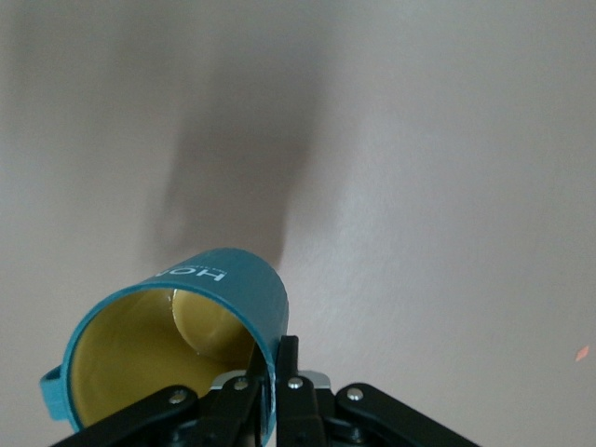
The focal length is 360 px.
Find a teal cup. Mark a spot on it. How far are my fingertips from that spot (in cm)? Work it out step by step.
Where the fingertips would meet: at (276, 356), depth ≈ 16.4 cm
Teal cup: at (191, 325), depth ≈ 21.9 cm
Ahead = object depth - fingertip depth = 21.9 - 16.4 = 5.5 cm
Right of the fingertips ≈ -5.5 cm
Down from the fingertips ≈ 0.1 cm
Total distance = √(ahead² + right² + down²) = √(5.5² + (-5.5)² + 0.1²) = 7.8 cm
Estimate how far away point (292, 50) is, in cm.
27.5
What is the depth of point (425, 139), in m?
0.283
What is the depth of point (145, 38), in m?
0.274
